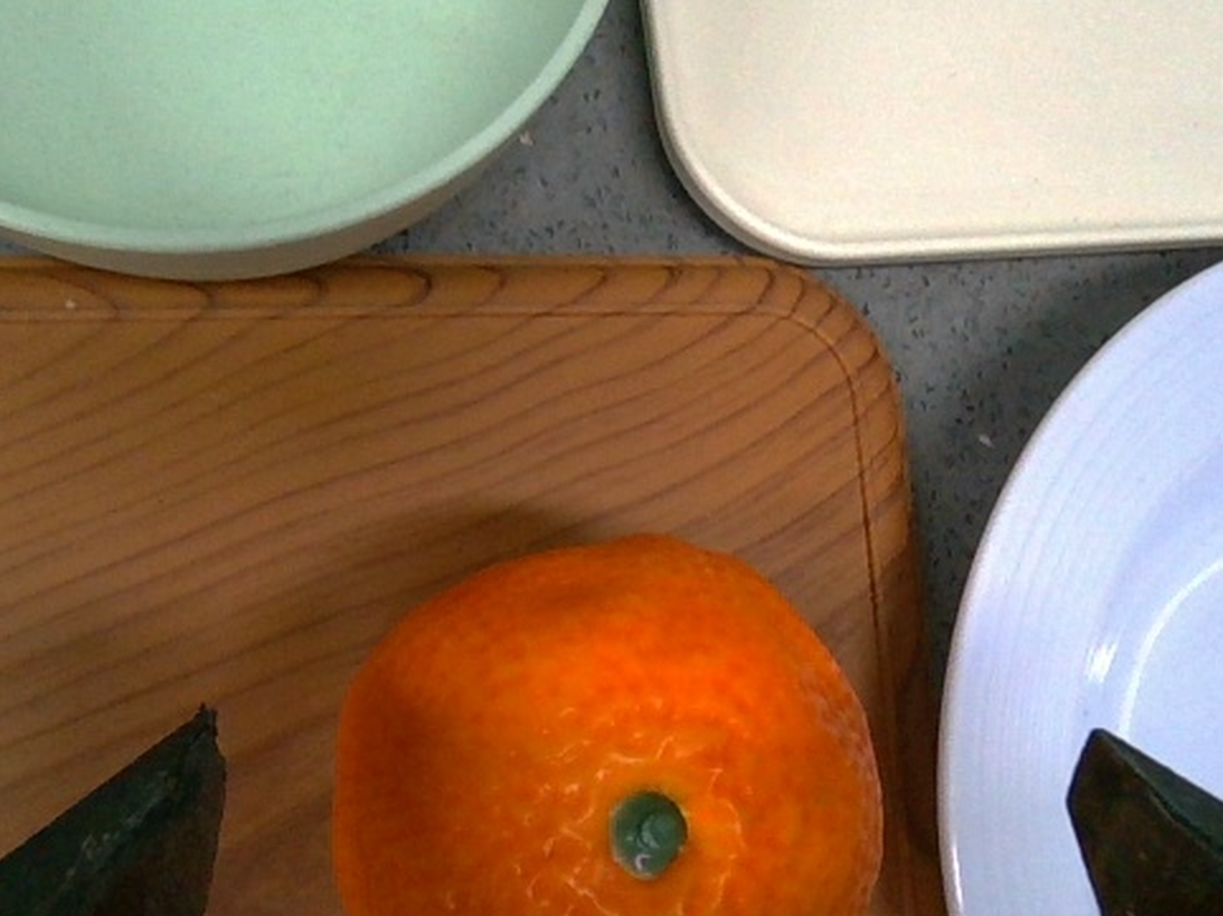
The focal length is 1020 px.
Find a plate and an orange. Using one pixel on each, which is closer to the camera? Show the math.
Plate: at (1160, 589), depth ≈ 20.5 cm
Orange: at (607, 798), depth ≈ 11.1 cm
Compare the depths: 11.1 < 20.5
Closer: orange
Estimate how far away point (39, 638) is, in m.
0.17
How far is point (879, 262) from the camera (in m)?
0.21
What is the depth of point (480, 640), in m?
0.12
